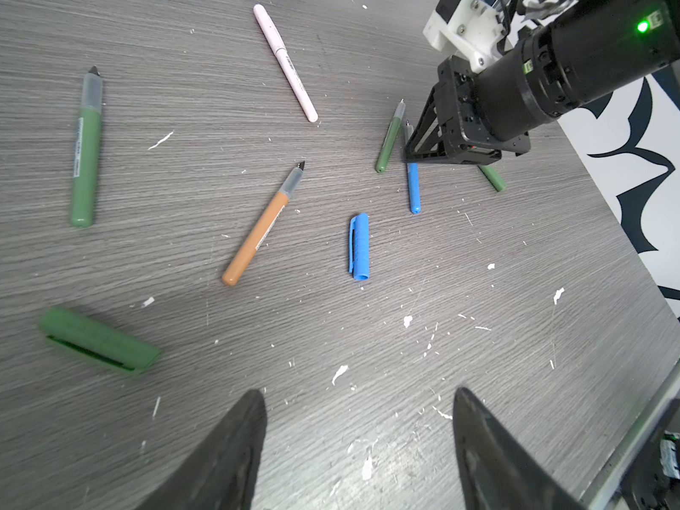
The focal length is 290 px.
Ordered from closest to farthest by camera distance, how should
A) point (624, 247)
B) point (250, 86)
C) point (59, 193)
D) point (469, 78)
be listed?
point (59, 193) → point (469, 78) → point (250, 86) → point (624, 247)

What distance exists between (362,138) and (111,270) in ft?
0.809

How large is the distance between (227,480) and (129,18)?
338 millimetres

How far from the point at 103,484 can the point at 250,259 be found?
0.131 meters

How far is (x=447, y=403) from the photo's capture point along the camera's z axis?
0.239 metres

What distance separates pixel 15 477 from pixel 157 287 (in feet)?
0.314

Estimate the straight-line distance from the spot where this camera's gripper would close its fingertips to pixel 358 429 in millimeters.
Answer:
129

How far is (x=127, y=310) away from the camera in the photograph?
0.587 ft

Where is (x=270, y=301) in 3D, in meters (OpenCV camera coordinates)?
(-0.050, 0.031, 0.213)

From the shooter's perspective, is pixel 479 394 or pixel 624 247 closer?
pixel 479 394

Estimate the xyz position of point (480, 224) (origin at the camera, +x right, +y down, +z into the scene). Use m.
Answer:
(0.172, -0.035, 0.338)

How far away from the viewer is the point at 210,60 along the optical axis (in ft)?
0.875

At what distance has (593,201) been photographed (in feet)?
1.590

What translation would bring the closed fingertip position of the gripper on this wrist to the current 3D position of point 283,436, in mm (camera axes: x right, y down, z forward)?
(-40, 61, 90)

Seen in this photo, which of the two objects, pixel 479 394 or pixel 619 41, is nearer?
pixel 619 41

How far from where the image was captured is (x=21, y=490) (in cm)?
14.1

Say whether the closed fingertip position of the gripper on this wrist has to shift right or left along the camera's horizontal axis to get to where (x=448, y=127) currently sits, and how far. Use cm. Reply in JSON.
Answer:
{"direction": "right", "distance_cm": 8.2}

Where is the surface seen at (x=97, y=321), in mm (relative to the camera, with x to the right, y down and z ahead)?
(-134, 34, 165)

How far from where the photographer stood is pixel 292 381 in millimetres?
200

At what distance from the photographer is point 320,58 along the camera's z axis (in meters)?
0.330

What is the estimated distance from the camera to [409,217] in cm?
29.6

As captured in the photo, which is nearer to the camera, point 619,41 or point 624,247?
point 619,41

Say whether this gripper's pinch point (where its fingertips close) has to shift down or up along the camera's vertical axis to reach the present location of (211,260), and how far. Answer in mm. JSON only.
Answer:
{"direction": "up", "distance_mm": 44}

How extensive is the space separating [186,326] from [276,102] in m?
0.209

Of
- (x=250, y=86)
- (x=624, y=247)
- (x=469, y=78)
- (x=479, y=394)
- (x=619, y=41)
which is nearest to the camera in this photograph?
(x=619, y=41)

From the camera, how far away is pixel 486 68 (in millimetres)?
216

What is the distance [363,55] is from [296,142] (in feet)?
0.613
